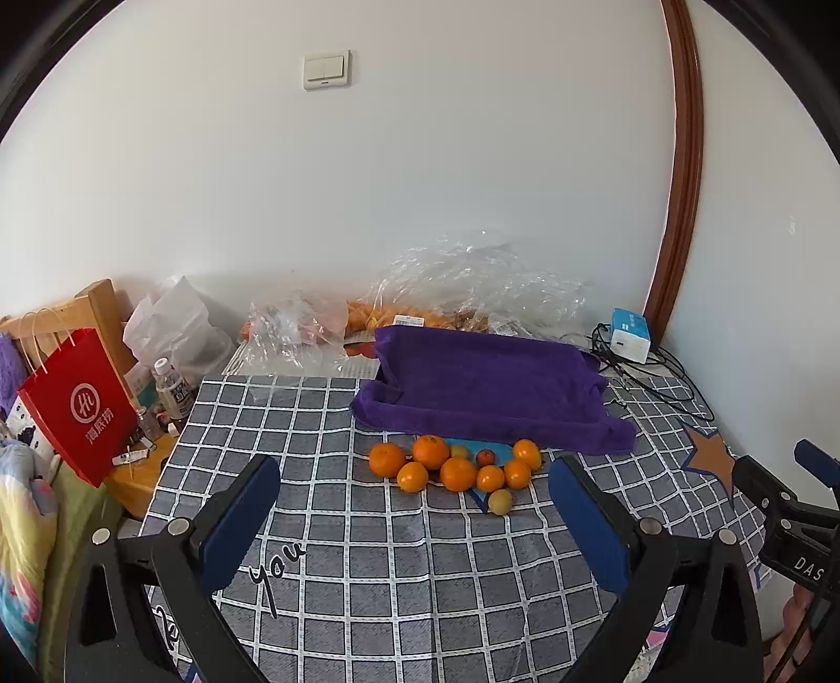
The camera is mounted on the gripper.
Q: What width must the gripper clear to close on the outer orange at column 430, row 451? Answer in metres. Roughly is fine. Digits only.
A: 0.04
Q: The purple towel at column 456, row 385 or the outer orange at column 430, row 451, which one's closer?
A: outer orange
